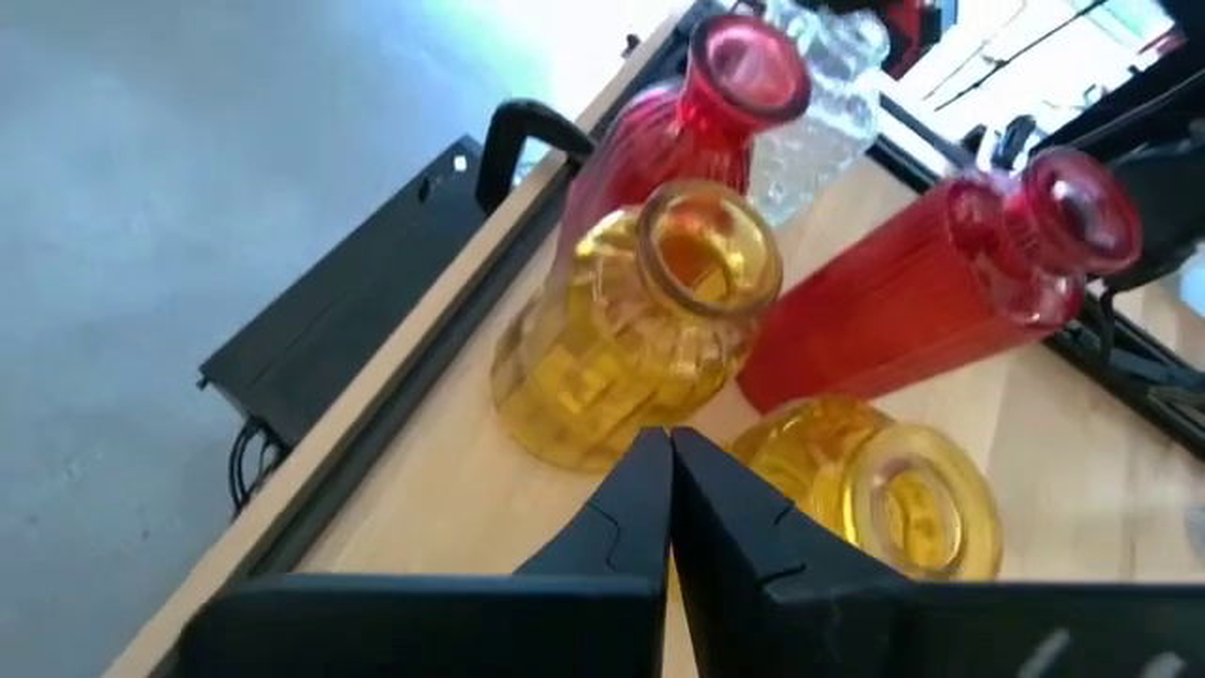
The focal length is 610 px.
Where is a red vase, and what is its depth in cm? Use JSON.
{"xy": [955, 285], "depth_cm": 17.0}
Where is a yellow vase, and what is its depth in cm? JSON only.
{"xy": [872, 473], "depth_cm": 14.7}
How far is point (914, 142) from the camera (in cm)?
56.7
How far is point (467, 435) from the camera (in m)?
0.35
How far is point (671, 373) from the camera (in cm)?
15.2
